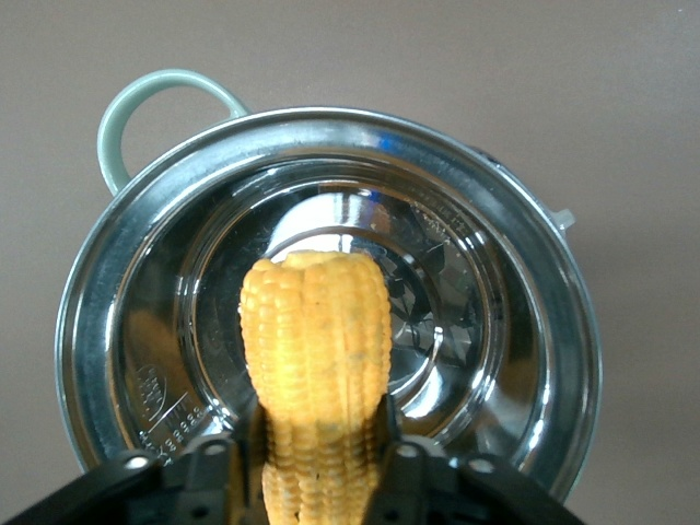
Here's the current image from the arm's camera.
Tell me the sideways offset of the lid at (x=497, y=354) relative to the end effector. Use a full sentence.

The left-right offset of the lid at (x=497, y=354) with respect to the end effector is 8.2 centimeters to the right.

how should u move the fingers to reach the corn at (x=314, y=308) (side, height, depth)
Use a full sentence.

The gripper-frame move from the fingertips to the corn at (x=314, y=308) is 0.1 centimeters to the left, 4.9 centimeters up and 2.5 centimeters back.

Up or down, and how much, to bring the fingers in line with the lid at (x=497, y=354) in the wrist camera picture? Use a full sentence.

According to the wrist camera, the lid at (x=497, y=354) sits relative to the claw's center line at 1.0 centimeters up.

